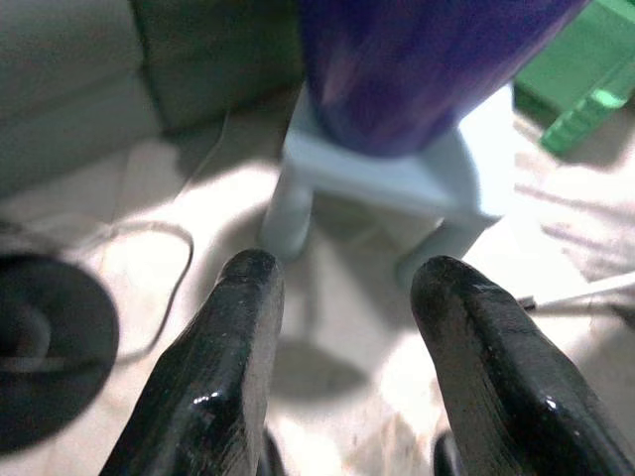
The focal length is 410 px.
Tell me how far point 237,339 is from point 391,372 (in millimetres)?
714

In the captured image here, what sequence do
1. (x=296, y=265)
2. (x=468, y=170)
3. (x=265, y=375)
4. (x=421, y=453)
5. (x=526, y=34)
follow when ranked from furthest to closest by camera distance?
(x=296, y=265), (x=421, y=453), (x=468, y=170), (x=526, y=34), (x=265, y=375)

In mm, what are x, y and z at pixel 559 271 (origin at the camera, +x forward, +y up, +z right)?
(822, -68, 481)

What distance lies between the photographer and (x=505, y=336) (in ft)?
0.210

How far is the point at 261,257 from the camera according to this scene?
8.8 cm

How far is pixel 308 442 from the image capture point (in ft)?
2.165

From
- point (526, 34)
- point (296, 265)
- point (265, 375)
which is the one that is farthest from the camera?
point (296, 265)

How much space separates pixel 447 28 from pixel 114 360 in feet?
2.140

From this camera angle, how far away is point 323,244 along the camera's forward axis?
818mm

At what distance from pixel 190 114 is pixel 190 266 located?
29.4 cm

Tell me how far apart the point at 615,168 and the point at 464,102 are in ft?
2.459

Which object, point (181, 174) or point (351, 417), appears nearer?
point (351, 417)

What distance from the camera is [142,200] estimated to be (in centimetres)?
77.8

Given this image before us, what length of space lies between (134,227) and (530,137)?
0.881 m

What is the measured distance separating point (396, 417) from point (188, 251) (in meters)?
0.477

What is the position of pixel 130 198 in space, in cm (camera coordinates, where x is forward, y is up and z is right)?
(77.9, 7.6, -37.7)

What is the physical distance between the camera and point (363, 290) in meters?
0.789

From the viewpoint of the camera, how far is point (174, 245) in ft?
2.456

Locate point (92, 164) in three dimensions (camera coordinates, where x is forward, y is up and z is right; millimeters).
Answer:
(765, 142, -444)

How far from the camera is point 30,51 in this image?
43.0 cm

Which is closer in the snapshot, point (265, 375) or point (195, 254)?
point (265, 375)

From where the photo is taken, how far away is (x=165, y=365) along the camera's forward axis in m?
0.061

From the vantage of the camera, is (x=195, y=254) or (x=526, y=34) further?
(x=195, y=254)
